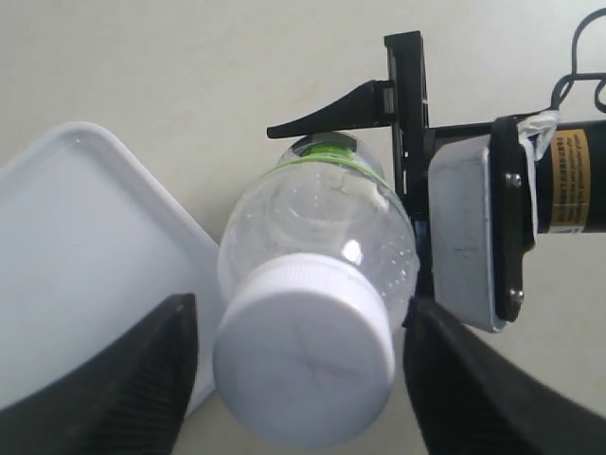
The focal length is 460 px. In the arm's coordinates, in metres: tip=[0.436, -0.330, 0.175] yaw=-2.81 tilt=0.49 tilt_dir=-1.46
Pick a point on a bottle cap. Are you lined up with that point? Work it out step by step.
Bottle cap: at (303, 367)
Spot straight below the gripper: (308, 330)
Offset right in the image ≈ -0.004 m
Offset up in the image ≈ -0.003 m
Image right, in the arm's axes = (cos(yaw), sin(yaw)) = (cos(-2.81), sin(-2.81)) = (-0.946, -0.326)
Image up, in the arm's axes = (-sin(yaw), cos(yaw)) = (0.326, -0.946)
Move = offset right · image right + offset up · image up = -0.004 · (-0.946, -0.326) + (-0.003) · (0.326, -0.946) = (0.003, 0.004) m
Target = tip + move = (0.436, -0.330) + (0.003, 0.004) = (0.439, -0.326) m
Distance to move = √(0.003² + 0.004²) = 0.005 m
Lined up (within 0.02 m)? 0.005 < 0.02, so yes
